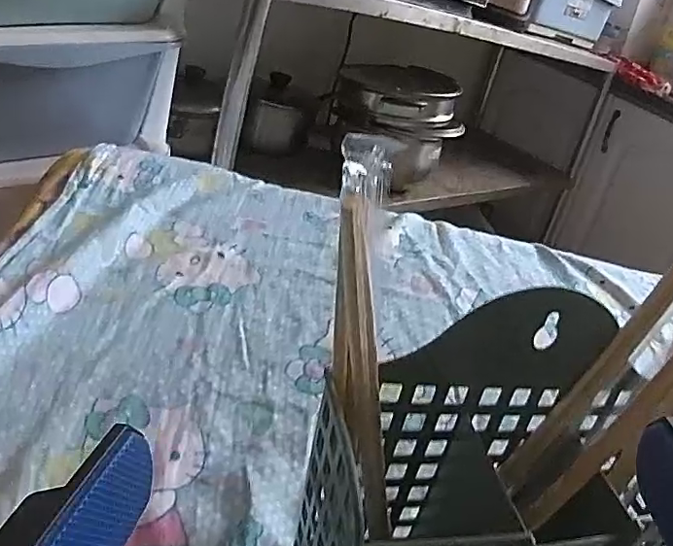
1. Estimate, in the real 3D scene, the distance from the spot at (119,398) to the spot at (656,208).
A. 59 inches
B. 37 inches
A
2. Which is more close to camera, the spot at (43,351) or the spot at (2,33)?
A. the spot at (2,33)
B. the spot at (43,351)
B
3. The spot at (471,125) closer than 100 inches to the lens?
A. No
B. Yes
B
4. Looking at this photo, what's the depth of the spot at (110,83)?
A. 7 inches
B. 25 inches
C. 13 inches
B
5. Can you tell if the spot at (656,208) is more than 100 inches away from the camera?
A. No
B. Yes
A
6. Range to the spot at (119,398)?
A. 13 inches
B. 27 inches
A
